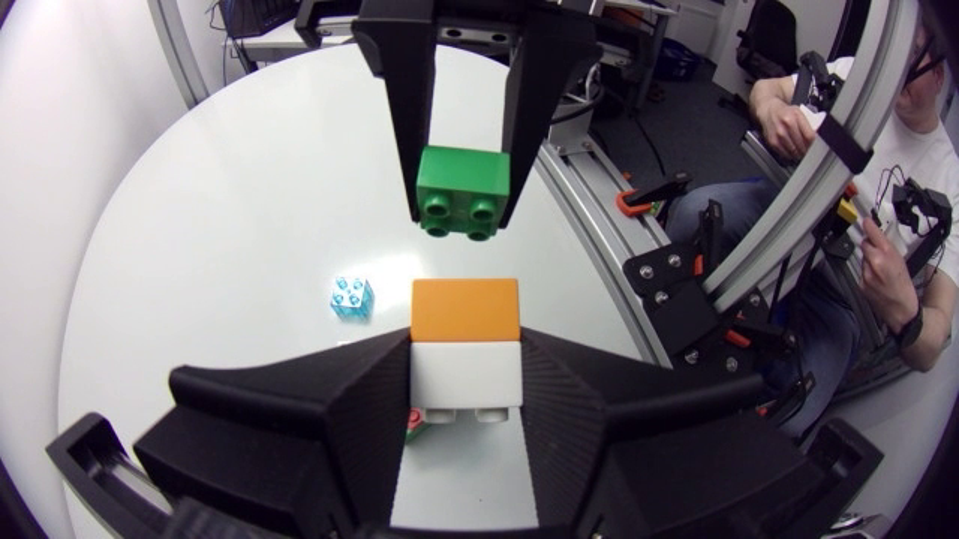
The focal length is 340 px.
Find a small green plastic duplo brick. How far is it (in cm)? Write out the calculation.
Location: (462, 189)
Opposite edges: (416, 188), (507, 198)
Size in pixels = sqrt((507 - 416)**2 + (198 - 188)**2) = 92 px
Actual size ~ 3.0 cm
Depth = focal length * actual size / size in pixels = 340 * 3.0 / 92 = 11.1 cm
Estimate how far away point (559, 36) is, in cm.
10.7
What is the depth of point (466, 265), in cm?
34.3
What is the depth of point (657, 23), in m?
1.24
